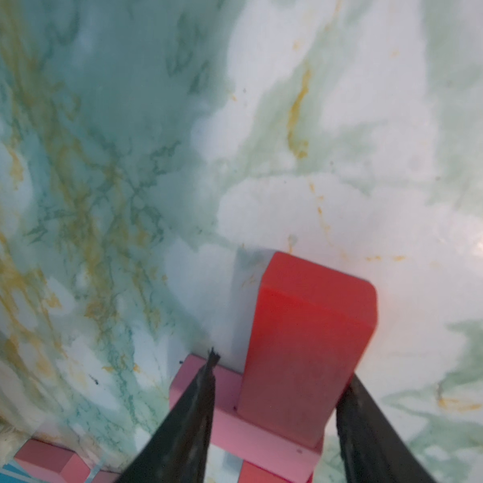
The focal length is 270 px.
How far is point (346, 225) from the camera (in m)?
0.071
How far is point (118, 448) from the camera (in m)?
0.188
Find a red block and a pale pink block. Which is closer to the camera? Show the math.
Red block: at (317, 306), depth ≈ 6.6 cm
Pale pink block: at (290, 460), depth ≈ 9.8 cm
Comparison: 6.6 < 9.8
Closer: red block
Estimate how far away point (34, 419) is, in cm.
21.2
